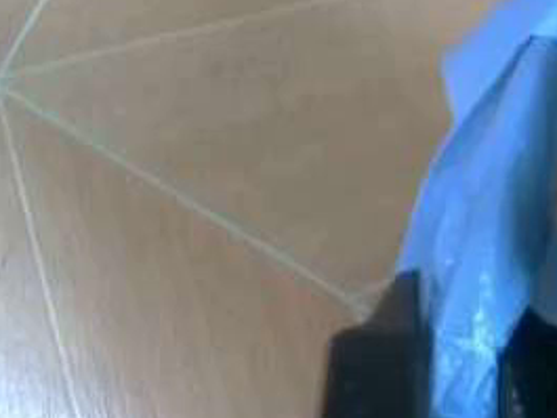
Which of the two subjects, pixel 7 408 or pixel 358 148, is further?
pixel 358 148

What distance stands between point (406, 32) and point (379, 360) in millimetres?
340

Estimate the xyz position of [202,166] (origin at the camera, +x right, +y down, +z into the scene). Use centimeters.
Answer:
(-3.8, -1.5, 37.1)

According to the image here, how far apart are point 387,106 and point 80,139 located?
0.166m

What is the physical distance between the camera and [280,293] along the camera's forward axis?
0.352m

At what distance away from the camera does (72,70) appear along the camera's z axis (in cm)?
38.0

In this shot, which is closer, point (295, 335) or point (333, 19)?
point (295, 335)

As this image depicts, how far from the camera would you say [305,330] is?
34.7 centimetres

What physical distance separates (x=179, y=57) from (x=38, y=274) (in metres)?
0.115

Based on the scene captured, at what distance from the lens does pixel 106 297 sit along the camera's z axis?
0.340 m

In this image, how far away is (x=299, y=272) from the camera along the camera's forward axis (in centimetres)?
35.8

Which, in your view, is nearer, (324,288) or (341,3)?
(324,288)

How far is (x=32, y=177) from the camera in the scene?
35.7 cm

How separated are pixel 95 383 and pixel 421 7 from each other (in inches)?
9.99

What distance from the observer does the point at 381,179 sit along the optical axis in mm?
383

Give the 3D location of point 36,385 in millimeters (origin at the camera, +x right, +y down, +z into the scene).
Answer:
(-107, 60, 322)

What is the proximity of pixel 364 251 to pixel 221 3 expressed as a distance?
0.443 feet

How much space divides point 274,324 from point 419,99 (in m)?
0.139

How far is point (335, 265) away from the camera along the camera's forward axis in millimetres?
361

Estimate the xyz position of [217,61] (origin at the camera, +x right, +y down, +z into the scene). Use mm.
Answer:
(-31, -59, 394)

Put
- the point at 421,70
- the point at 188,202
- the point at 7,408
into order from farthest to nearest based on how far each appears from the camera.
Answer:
the point at 421,70 → the point at 188,202 → the point at 7,408

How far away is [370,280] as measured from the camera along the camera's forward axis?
0.363m

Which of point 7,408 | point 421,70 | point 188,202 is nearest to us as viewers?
point 7,408
